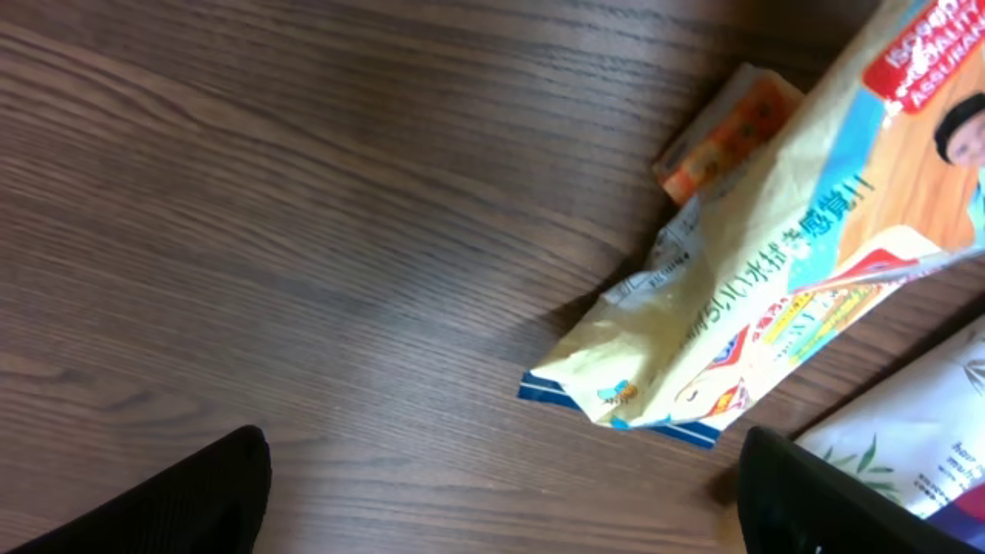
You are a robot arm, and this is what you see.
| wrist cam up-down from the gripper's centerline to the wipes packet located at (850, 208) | Up by 3.2 centimetres |
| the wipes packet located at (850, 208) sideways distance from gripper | Right by 9.3 centimetres |
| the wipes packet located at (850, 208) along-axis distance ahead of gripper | 5.3 centimetres |
